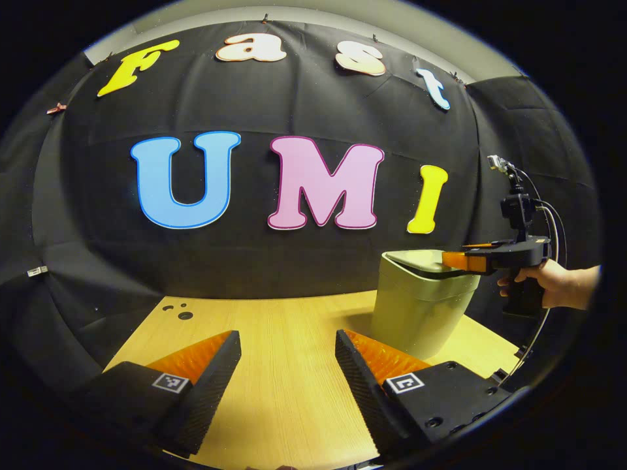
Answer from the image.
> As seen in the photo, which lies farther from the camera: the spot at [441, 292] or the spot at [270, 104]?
The spot at [270, 104].
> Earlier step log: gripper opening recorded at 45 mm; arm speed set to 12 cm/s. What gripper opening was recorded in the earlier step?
45 mm
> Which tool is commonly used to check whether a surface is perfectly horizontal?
A spirit level
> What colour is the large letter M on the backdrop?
The large letter M is pink.
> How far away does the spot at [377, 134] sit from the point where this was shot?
595mm.
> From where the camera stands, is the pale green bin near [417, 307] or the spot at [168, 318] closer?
The pale green bin near [417, 307].
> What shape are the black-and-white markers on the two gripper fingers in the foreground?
Roughly square
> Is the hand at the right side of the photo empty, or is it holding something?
The hand is holding a black handheld device.
